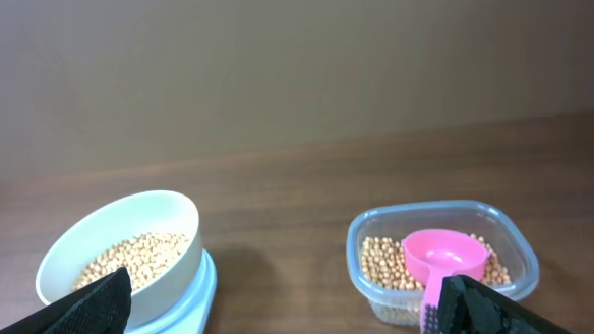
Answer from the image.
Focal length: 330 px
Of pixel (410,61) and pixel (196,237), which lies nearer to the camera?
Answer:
Pixel (196,237)
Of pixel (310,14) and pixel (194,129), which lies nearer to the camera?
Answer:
Pixel (310,14)
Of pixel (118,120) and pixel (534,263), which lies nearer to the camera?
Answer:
Pixel (534,263)
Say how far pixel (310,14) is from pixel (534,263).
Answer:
44.7 centimeters
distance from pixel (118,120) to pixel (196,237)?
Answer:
43.4 centimeters
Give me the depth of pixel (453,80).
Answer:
57.8 centimeters
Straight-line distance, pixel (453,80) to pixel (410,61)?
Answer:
8.6 centimeters
